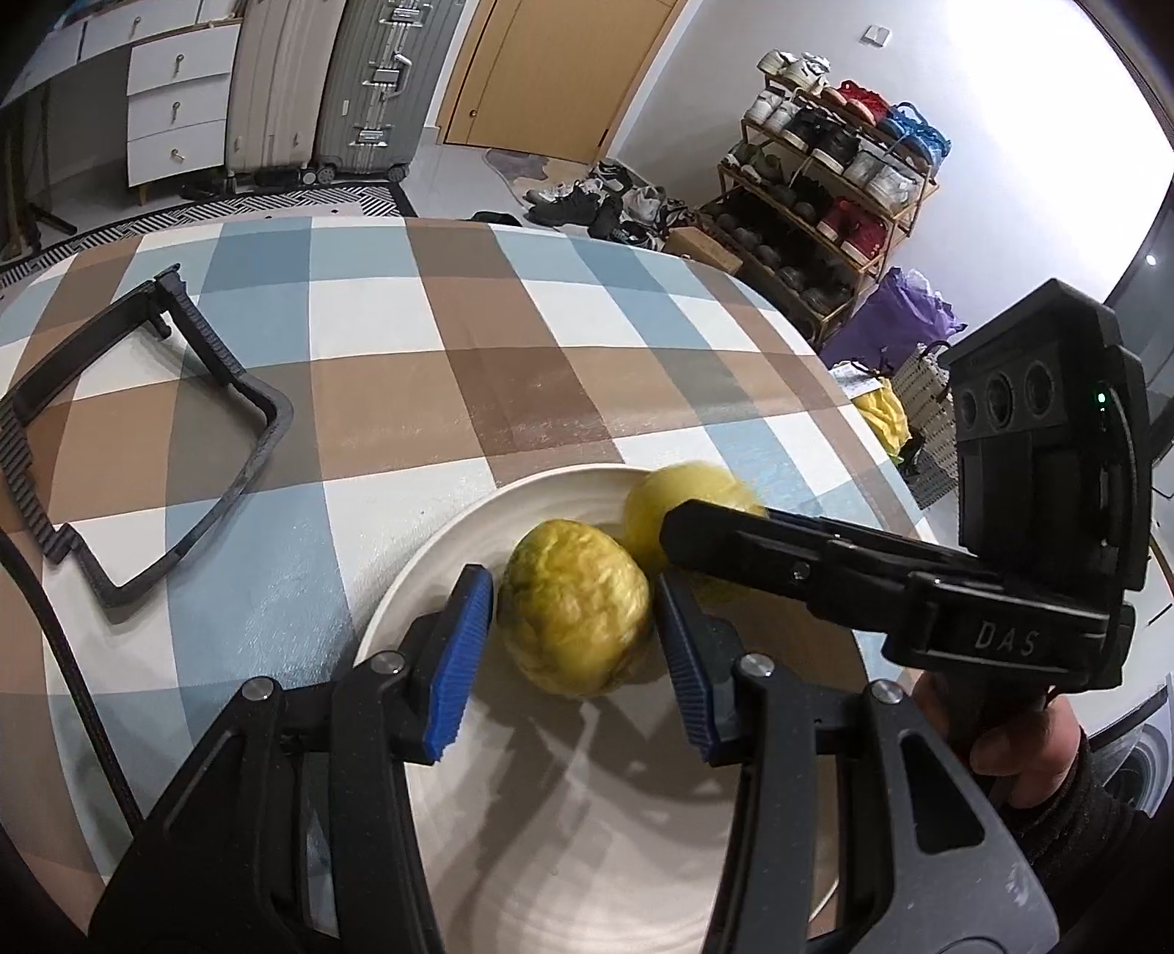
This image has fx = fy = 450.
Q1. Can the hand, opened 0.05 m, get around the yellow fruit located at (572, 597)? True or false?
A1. True.

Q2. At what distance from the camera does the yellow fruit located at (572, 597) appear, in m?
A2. 0.101

